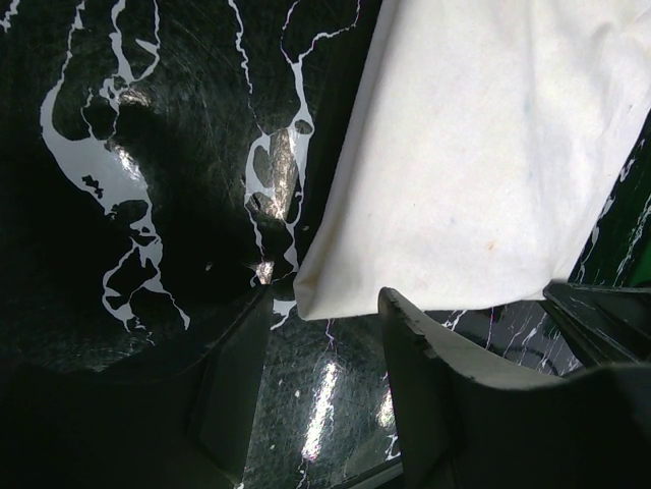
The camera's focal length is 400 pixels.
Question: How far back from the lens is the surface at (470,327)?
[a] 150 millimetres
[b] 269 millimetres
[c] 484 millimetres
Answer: [b] 269 millimetres

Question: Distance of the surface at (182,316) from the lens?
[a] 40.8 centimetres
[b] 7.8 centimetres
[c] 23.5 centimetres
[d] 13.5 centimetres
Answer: [d] 13.5 centimetres

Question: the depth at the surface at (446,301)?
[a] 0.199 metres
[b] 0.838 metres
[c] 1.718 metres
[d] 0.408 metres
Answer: [a] 0.199 metres

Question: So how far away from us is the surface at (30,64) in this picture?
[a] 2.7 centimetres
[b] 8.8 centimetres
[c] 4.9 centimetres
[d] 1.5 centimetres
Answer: [b] 8.8 centimetres

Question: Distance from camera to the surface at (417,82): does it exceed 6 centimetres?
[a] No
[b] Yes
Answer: [b] Yes

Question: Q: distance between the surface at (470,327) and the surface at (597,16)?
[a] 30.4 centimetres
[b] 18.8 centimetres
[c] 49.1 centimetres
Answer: [b] 18.8 centimetres

